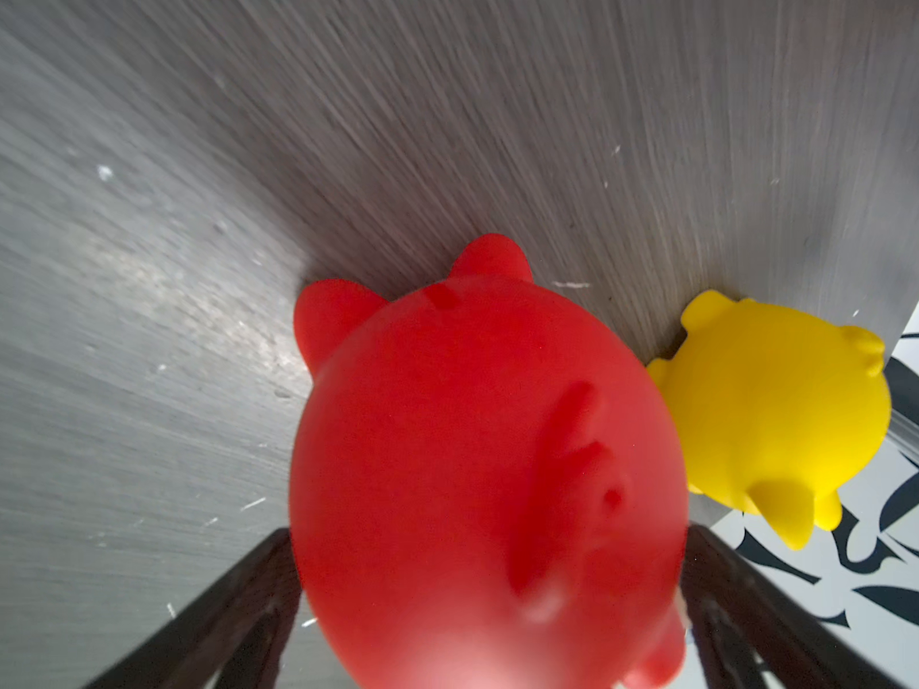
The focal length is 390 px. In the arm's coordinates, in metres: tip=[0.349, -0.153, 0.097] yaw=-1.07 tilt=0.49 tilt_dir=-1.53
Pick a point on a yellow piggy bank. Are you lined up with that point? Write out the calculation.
Yellow piggy bank: pixel (772, 381)
Going straight down, the gripper lands at: (392, 340)
Gap right in the image ≈ 0.166 m
Gap up in the image ≈ -0.037 m
Image right, in the arm's axes = (cos(yaw), sin(yaw)) = (cos(-1.07), sin(-1.07)) = (0.480, -0.877)
Image up, in the arm's axes = (-sin(yaw), cos(yaw)) = (0.877, 0.480)
Move = gap right × image right + gap up × image up = 0.166 × (0.480, -0.877) + (-0.037) × (0.877, 0.480) = (0.047, -0.163) m
Goal = tip + move = (0.349, -0.153) + (0.047, -0.163) = (0.396, -0.316) m
Length of the move = √(0.047² + (-0.163)²) = 0.170 m
Lined up (within 0.02 m)? 0.170 ≥ 0.02, so no
